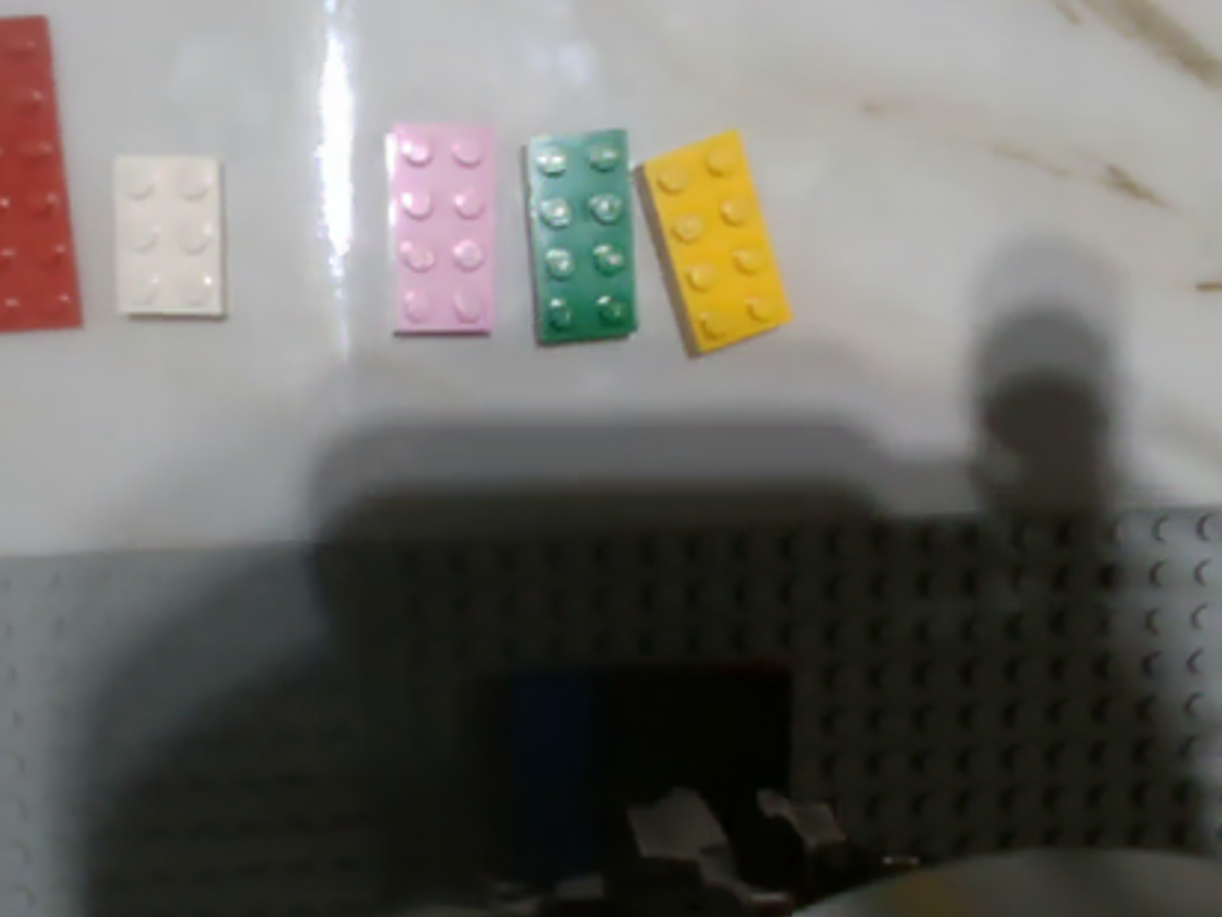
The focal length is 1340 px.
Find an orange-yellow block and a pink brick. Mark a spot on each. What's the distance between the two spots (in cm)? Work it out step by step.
Orange-yellow block: at (698, 185), depth ≈ 21.5 cm
Pink brick: at (443, 152), depth ≈ 21.3 cm
Gap across the image ≈ 4.1 cm
Depth gap = 21.5 - 21.3 = 0.2 cm
Straight-line distance = √(gap across the image² + depth gap²) = √(4.1² + 0.2²) = 4.1 cm
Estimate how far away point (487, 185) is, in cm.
21.5
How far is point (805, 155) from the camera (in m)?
0.22
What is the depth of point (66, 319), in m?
0.22
